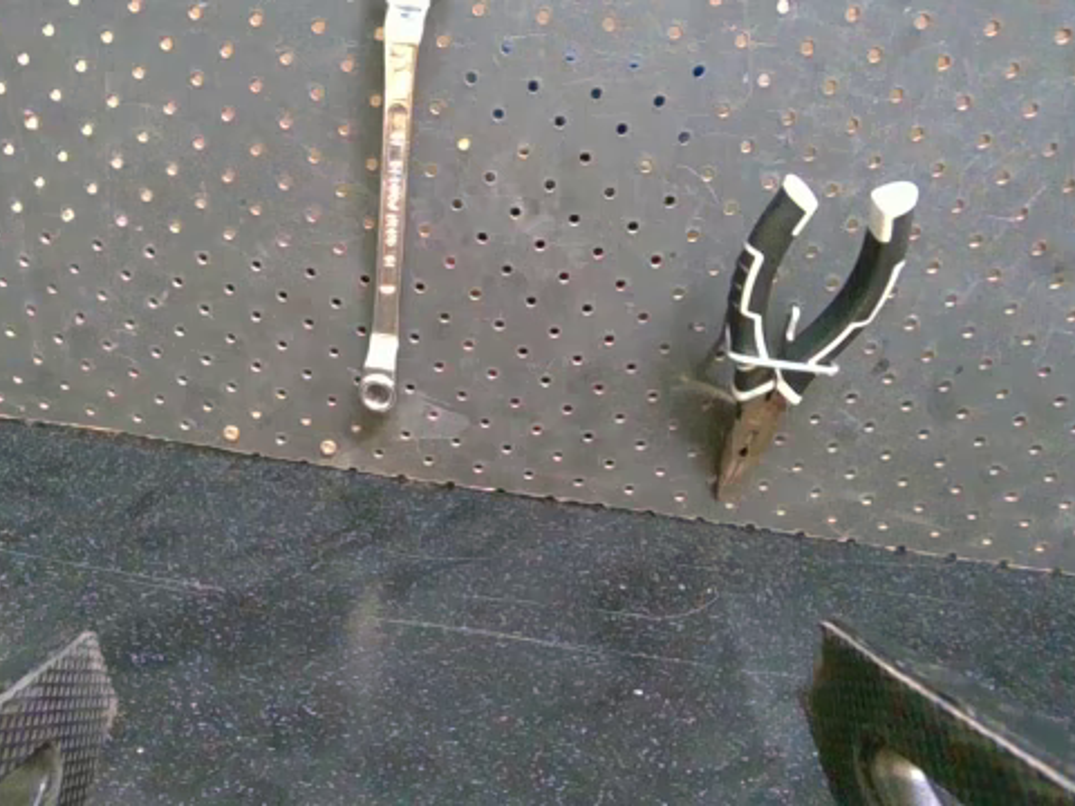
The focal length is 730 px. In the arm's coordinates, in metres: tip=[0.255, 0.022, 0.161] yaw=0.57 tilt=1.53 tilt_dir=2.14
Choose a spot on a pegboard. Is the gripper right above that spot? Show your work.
Pegboard: at (92, 160)
Spot straight below the gripper: below the image
Error right in the image ≈ -0.177 m
Error up in the image ≈ 0.263 m
Image right, in the arm's axes = (cos(yaw), sin(yaw)) = (cos(0.57), sin(0.57)) = (0.842, 0.540)
Image up, in the arm's axes = (-sin(yaw), cos(yaw)) = (-0.540, 0.842)
Move = error right × image right + error up × image up = -0.177 × (0.842, 0.540) + 0.263 × (-0.540, 0.842) = (-0.291, 0.126) m
New position = tip + move = (0.255, 0.022) + (-0.291, 0.126) = (-0.036, 0.148) m
Distance to move = √((-0.291)² + 0.126²) = 0.317 m
Lined up (within 0.02 m)? 0.317 ≥ 0.02, so no
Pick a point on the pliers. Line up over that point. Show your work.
Pliers: at (784, 357)
Spot straight below the gripper: below the image
Error right in the image ≈ 0.135 m
Error up in the image ≈ 0.216 m
Image right, in the arm's axes = (cos(yaw), sin(yaw)) = (cos(0.57), sin(0.57)) = (0.842, 0.540)
Image up, in the arm's axes = (-sin(yaw), cos(yaw)) = (-0.540, 0.842)
Move = error right × image right + error up × image up = 0.135 × (0.842, 0.540) + 0.216 × (-0.540, 0.842) = (-0.003, 0.255) m
New position = tip + move = (0.255, 0.022) + (-0.003, 0.255) = (0.252, 0.277) m
Distance to move = √((-0.003)² + 0.255²) = 0.255 m
Lined up already (within 0.02 m)? 0.255 ≥ 0.02, so no
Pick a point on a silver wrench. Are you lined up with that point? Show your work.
Silver wrench: at (402, 41)
Spot straight below the gripper: below the image
Error right in the image ≈ -0.038 m
Error up in the image ≈ 0.237 m
Image right, in the arm's axes = (cos(yaw), sin(yaw)) = (cos(0.57), sin(0.57)) = (0.842, 0.540)
Image up, in the arm's axes = (-sin(yaw), cos(yaw)) = (-0.540, 0.842)
Move = error right × image right + error up × image up = -0.038 × (0.842, 0.540) + 0.237 × (-0.540, 0.842) = (-0.160, 0.179) m
New position = tip + move = (0.255, 0.022) + (-0.160, 0.179) = (0.095, 0.201) m
Distance to move = √((-0.160)² + 0.179²) = 0.240 m
Lined up (within 0.02 m)? 0.240 ≥ 0.02, so no
